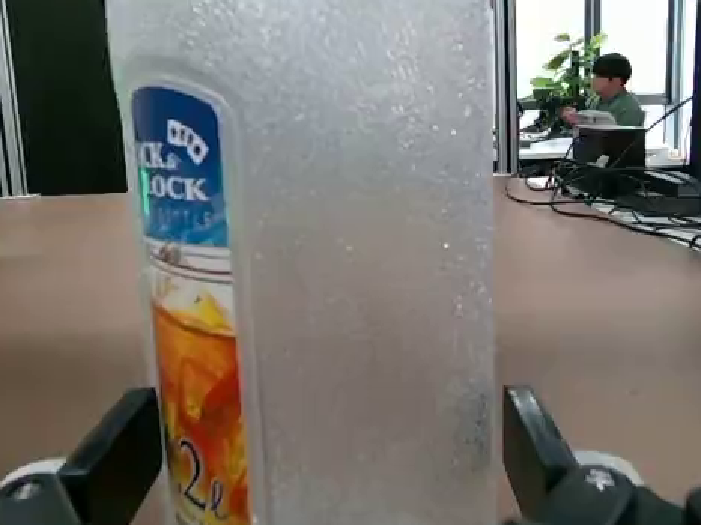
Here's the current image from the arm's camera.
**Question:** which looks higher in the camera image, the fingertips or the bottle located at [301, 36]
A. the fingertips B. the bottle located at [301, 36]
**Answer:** B

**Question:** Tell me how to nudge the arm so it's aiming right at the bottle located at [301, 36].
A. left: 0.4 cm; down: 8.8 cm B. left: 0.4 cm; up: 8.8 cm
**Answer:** B

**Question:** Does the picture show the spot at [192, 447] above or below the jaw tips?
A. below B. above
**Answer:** A

